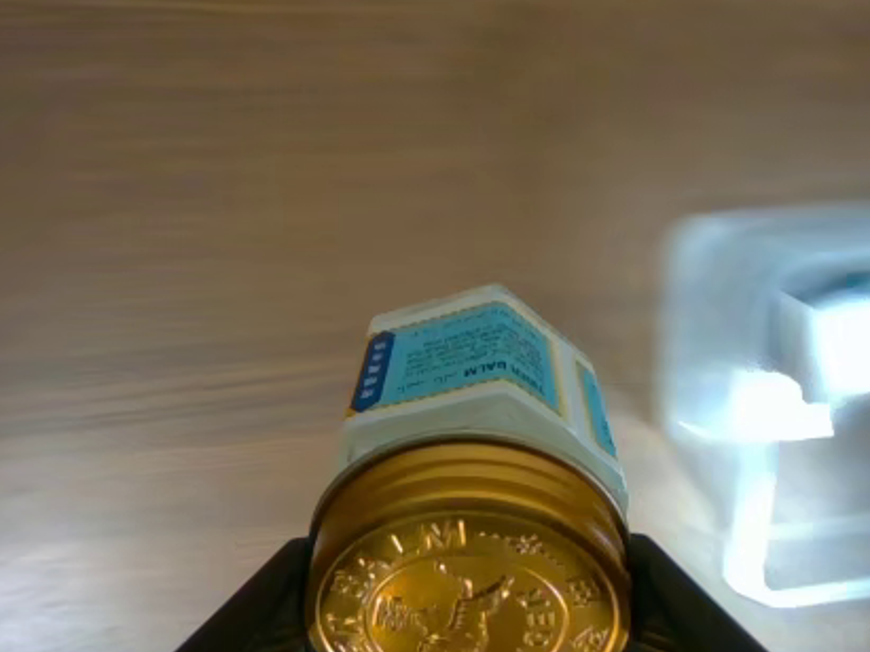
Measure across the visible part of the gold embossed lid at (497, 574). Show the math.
True size ~ 3.6 cm
Endpoints: (312, 574), (625, 574)
Size in pixels = 625 - 312 = 313 px
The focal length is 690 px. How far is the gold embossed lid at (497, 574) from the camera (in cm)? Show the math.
Distance = focal length * true size / size in pixels = 690 * 3.6 / 313 = 7.9 cm
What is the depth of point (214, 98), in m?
0.259
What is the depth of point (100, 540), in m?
0.313
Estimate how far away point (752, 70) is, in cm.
27.9
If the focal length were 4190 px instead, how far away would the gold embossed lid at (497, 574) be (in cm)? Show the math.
Distance = focal length * true size / size in pixels = 4190 * 3.6 / 313 = 48.2 cm
